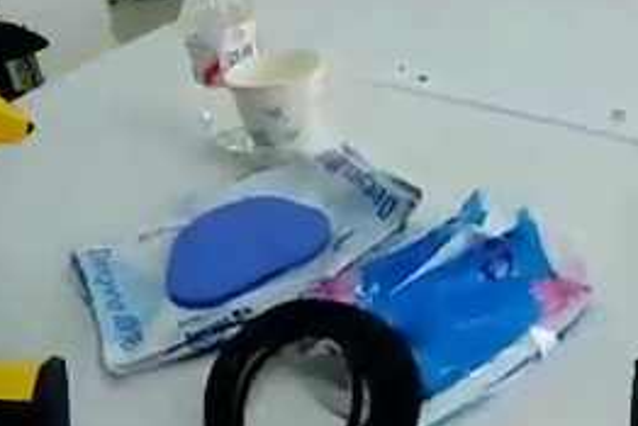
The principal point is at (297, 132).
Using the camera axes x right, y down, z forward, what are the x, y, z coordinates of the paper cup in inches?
(-1.8, -1.4, 14.5)

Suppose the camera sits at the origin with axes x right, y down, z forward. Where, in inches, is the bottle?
(-3.9, -3.6, 15.7)

